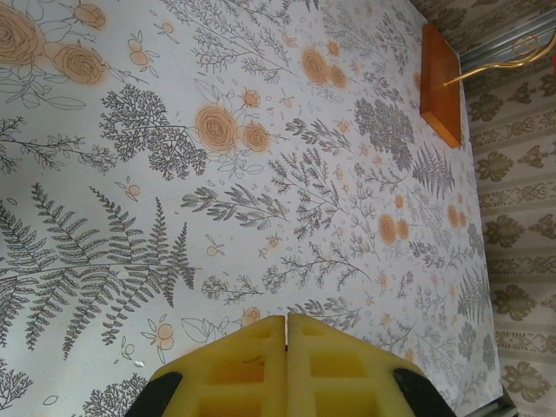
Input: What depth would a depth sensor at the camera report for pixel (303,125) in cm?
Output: 36 cm
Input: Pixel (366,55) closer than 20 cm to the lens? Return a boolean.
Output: false
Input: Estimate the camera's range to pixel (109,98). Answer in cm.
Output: 23 cm
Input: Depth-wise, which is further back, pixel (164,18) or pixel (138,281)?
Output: pixel (164,18)
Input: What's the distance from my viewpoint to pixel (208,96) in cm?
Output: 29 cm
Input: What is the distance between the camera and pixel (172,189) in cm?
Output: 25 cm
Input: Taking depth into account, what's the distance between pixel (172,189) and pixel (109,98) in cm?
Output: 8 cm
